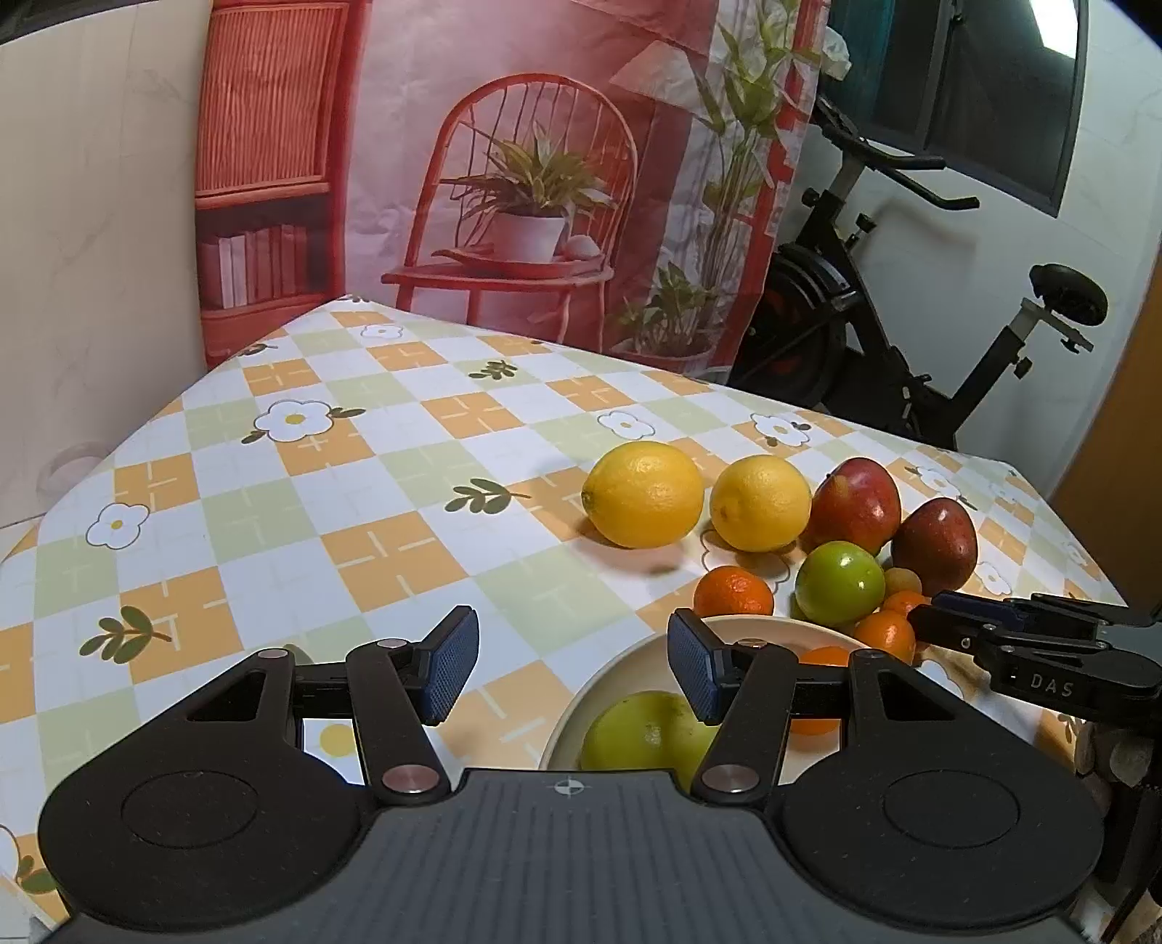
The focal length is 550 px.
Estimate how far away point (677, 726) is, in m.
0.152
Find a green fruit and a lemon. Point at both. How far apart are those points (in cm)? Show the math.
Green fruit: at (841, 578), depth ≈ 24.4 cm
Lemon: at (643, 489), depth ≈ 26.1 cm
Offset in the image plane ≈ 10.8 cm
Depth offset = 26.1 - 24.4 = 1.7 cm
Straight-line distance = √(offset in the image plane² + depth offset²) = √(10.8² + 1.7²) = 10.9 cm
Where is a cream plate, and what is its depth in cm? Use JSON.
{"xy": [639, 670], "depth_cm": 19.8}
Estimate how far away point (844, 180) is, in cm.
107.5
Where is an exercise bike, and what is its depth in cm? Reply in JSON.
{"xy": [797, 359], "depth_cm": 132.7}
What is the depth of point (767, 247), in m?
1.187
